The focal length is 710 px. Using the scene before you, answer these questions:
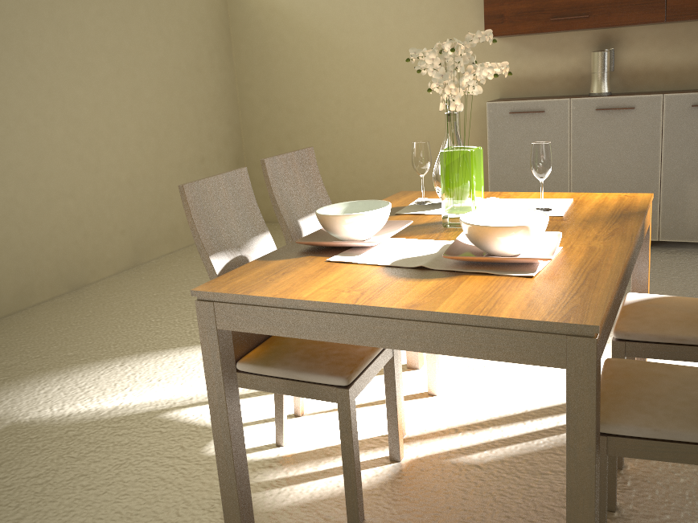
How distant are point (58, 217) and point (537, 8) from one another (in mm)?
3440

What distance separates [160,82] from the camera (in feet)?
17.8

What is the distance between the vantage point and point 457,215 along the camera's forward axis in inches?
89.1

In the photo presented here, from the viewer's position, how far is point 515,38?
5.13 metres

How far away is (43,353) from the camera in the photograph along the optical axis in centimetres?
371

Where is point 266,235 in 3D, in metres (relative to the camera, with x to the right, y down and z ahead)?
(-0.28, -0.09, 2.39)

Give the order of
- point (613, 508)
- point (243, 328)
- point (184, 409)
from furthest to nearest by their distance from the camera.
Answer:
point (184, 409)
point (613, 508)
point (243, 328)

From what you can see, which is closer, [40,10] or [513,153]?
[40,10]

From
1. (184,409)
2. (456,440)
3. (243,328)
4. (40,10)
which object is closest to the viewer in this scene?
(243,328)

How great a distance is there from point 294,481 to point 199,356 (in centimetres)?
129

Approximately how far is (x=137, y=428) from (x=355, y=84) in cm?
374

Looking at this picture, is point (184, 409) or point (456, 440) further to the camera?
point (184, 409)

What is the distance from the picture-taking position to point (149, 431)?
2801mm

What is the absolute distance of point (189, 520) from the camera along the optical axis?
2213 millimetres

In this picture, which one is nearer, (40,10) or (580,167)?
(40,10)

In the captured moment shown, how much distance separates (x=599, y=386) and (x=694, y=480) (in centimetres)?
102

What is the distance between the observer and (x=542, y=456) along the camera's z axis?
240 centimetres

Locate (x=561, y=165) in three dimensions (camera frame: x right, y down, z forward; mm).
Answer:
(1471, -668, 4892)

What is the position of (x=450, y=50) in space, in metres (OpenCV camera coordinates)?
(0.29, -0.61, 2.04)

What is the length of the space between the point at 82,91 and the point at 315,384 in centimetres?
353

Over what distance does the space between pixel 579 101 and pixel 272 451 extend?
130 inches

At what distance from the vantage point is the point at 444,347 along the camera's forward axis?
1554 mm

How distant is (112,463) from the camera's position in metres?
2.58
